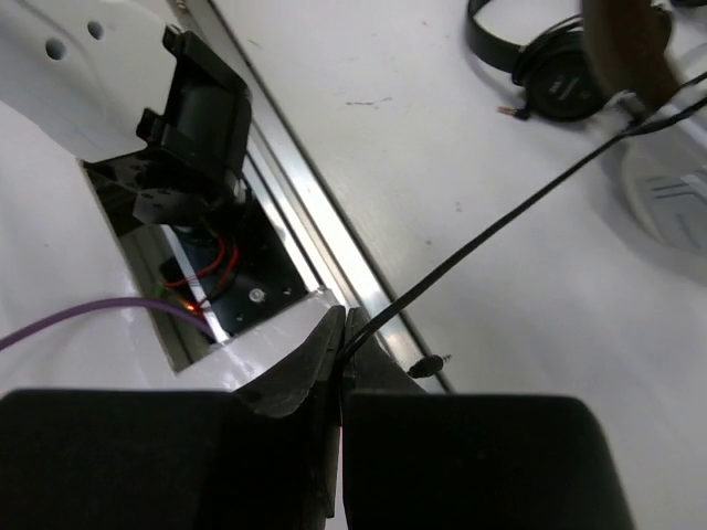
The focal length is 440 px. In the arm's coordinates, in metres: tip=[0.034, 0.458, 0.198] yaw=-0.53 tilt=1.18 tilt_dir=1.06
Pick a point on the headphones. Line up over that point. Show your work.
Headphones: pixel (550, 66)
Where the gripper would land: (363, 362)
Error right in the image: about 0.146 m
Error up in the image: about 0.223 m
Image right, in the arm's axes = (cos(yaw), sin(yaw)) = (cos(-0.53), sin(-0.53)) = (0.863, -0.506)
Image up, in the arm's axes = (-sin(yaw), cos(yaw)) = (0.506, 0.863)
Move = error right * image right + error up * image up = 0.146 * (0.863, -0.506) + 0.223 * (0.506, 0.863) = (0.239, 0.119) m
New position = tip + move = (0.034, 0.458) + (0.239, 0.119) = (0.273, 0.577) m
Length of the move = sqrt(0.239^2 + 0.119^2) = 0.267 m
Lined up already (within 0.02 m)? 0.267 >= 0.02, so no
